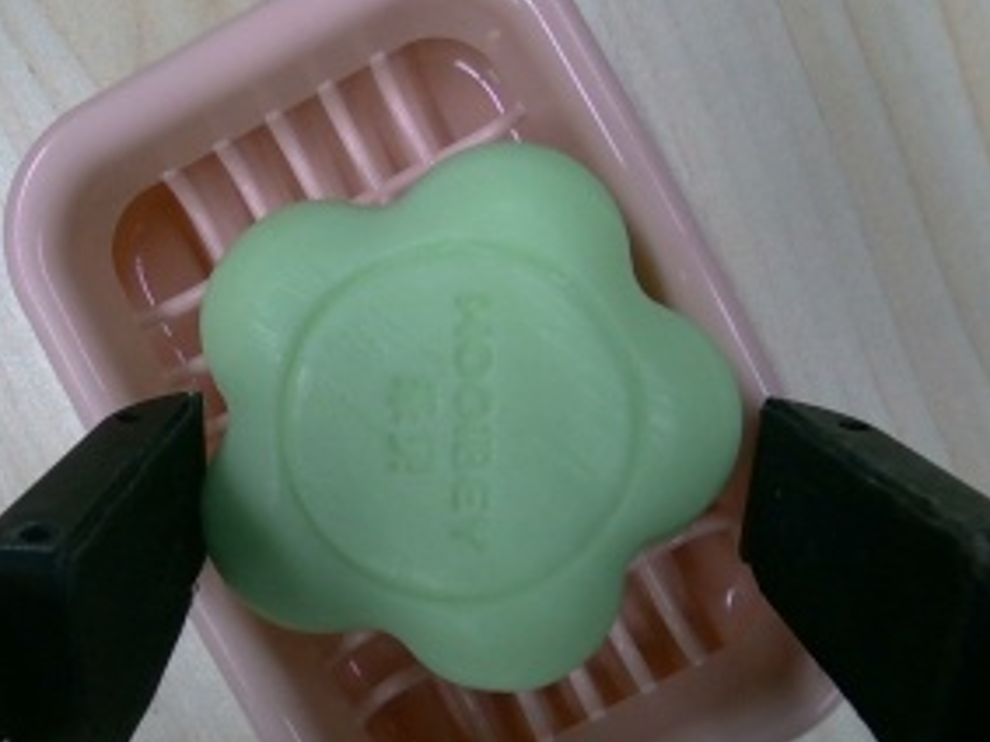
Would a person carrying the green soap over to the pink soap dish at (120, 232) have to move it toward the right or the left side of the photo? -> left
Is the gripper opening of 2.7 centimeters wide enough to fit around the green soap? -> No.
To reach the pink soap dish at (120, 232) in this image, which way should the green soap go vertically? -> up
